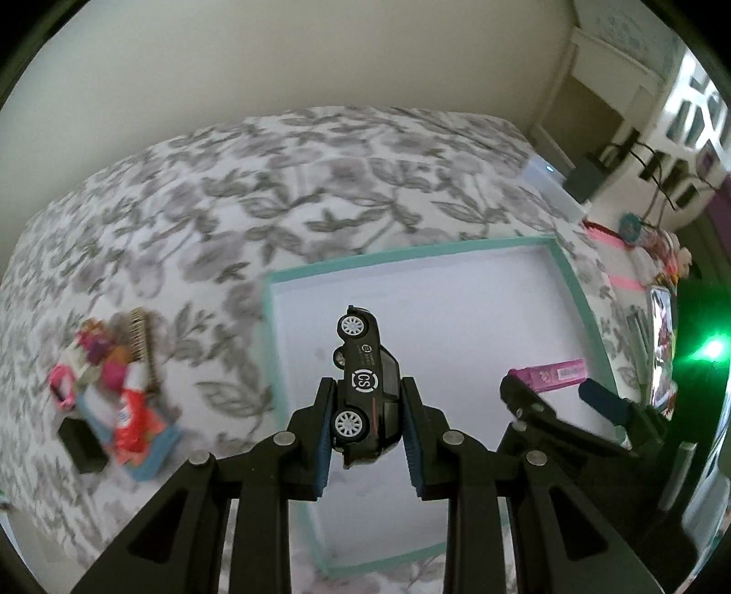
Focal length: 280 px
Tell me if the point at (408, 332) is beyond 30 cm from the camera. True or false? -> false
